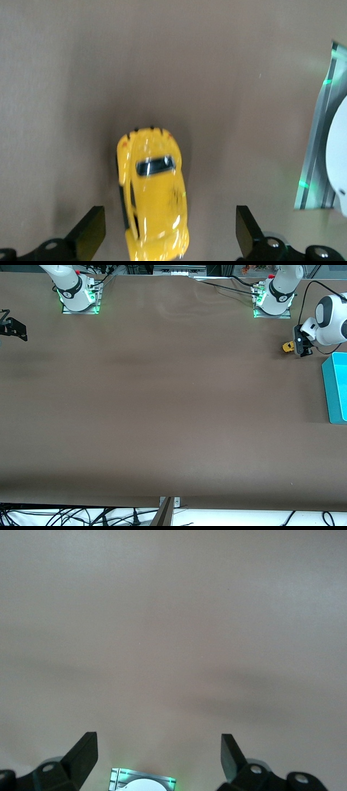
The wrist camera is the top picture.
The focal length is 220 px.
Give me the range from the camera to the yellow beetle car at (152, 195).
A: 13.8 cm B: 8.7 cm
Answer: A
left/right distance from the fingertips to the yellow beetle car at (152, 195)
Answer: 1.0 cm left
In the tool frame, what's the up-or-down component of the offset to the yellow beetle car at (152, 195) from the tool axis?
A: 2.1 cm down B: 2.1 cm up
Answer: B
